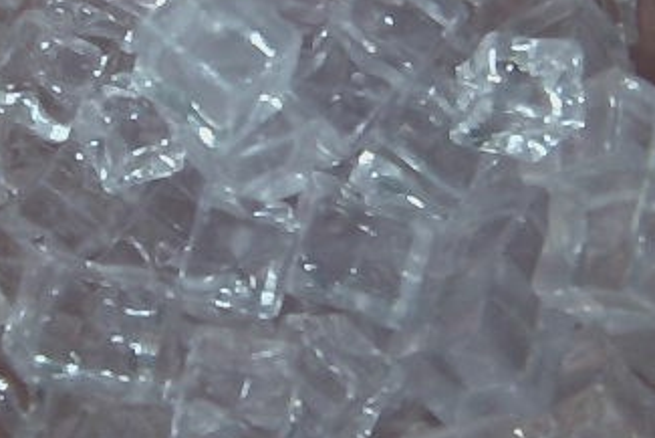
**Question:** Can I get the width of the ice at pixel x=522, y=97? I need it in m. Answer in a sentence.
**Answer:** I'd say 0.024 m.

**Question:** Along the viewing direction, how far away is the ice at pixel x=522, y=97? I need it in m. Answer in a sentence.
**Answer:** The ice at pixel x=522, y=97 sits about 0.190 m away.

